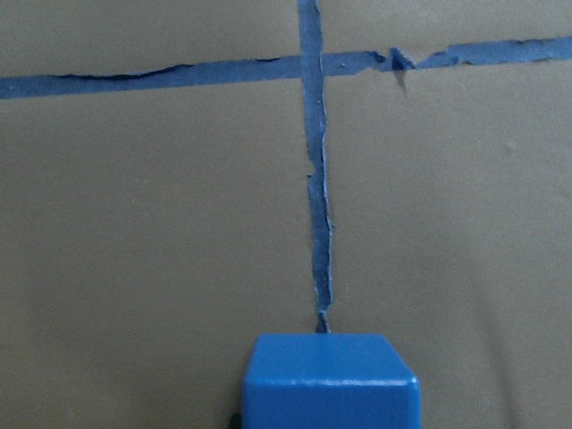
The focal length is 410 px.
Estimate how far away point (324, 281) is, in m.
0.176
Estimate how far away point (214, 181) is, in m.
0.181
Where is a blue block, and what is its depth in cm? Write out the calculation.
Location: (310, 380)
Edge pixels: (244, 381), (417, 381)
Span in pixels = 417 - 244 = 173 px
Actual span ≈ 5.1 cm
Depth = focal length · actual span / span in pixels = 410 · 5.1 / 173 = 12.1 cm
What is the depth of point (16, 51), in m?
0.189
